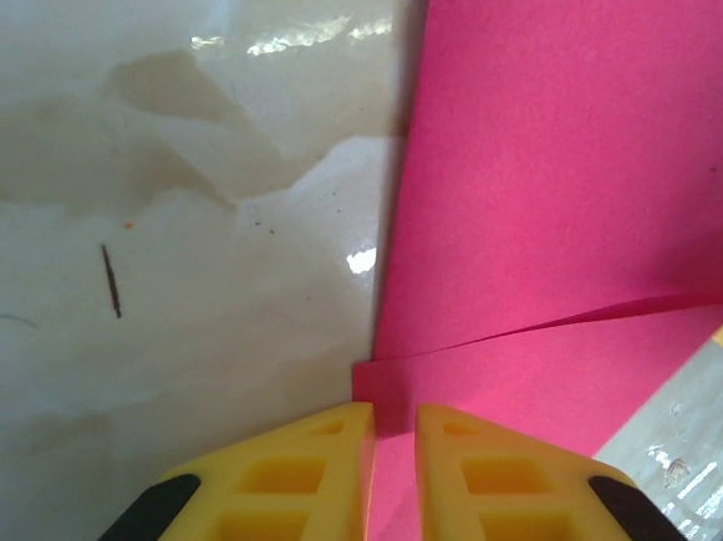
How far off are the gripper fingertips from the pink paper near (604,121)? 71 mm
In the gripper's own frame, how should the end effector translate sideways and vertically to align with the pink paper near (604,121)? right: 40 mm, up: 53 mm
